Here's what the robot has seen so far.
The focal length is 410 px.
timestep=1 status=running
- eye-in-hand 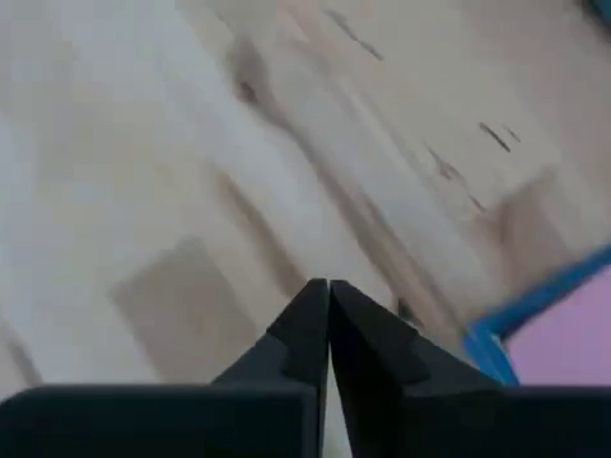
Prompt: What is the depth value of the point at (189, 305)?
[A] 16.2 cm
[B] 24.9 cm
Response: [A]

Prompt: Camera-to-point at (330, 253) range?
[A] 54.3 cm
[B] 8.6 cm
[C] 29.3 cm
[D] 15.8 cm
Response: [D]

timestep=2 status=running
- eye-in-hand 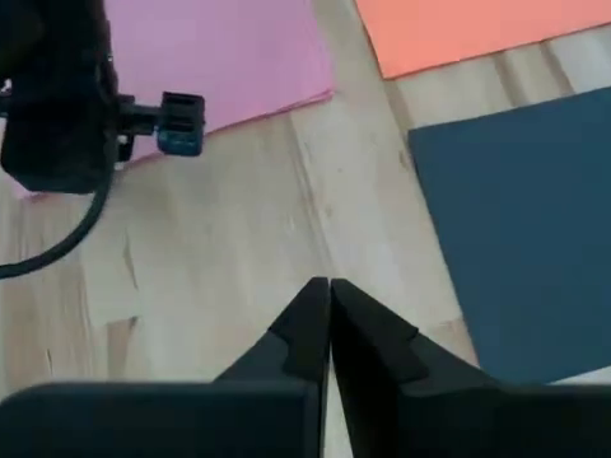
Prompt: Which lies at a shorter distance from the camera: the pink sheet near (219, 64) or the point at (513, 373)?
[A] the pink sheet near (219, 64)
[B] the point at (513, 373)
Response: [B]

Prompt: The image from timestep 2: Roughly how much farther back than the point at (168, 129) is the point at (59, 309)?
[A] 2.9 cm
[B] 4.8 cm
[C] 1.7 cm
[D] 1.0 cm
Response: [B]

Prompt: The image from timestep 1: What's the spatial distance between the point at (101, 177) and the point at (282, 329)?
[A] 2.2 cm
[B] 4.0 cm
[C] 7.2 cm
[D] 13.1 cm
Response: [D]

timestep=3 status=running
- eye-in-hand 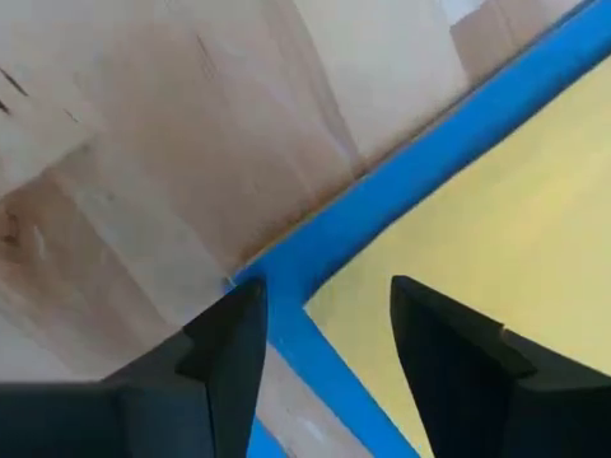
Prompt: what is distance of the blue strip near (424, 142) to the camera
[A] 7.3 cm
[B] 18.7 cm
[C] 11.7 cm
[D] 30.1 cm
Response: [C]

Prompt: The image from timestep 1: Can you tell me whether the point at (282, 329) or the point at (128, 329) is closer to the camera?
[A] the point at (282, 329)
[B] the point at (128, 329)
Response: [A]

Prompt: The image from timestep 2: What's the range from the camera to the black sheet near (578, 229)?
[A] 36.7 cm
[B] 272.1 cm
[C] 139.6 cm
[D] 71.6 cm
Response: [A]

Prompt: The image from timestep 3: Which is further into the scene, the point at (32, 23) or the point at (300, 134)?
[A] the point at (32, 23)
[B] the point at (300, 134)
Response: [B]

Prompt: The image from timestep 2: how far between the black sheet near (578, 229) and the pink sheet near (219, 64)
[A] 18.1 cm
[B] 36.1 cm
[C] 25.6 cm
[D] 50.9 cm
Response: [B]

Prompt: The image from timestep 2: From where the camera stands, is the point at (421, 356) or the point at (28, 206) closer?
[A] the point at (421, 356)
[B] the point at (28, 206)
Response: [A]

